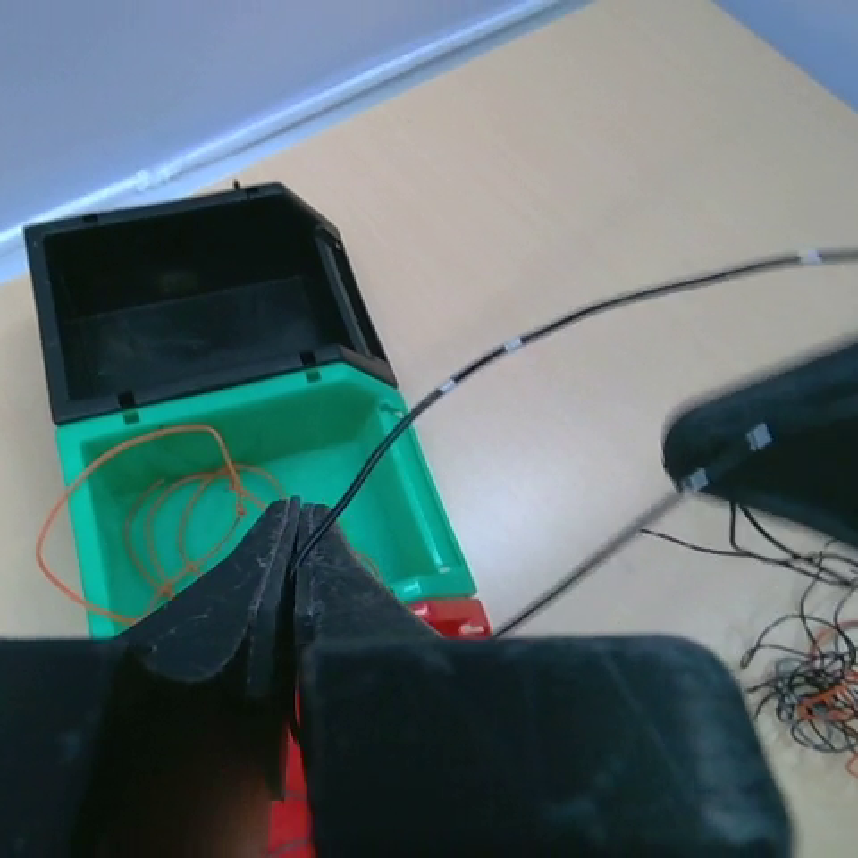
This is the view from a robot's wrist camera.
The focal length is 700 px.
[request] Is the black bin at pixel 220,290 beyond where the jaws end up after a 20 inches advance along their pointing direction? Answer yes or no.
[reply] no
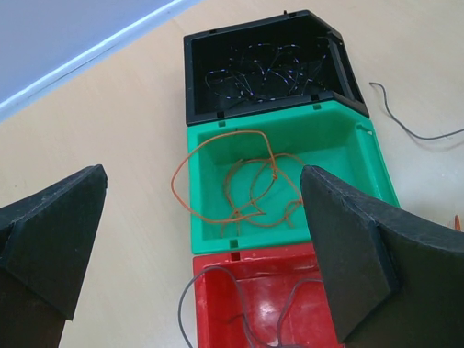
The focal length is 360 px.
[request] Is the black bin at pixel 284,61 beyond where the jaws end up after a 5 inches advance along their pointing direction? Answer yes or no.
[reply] yes
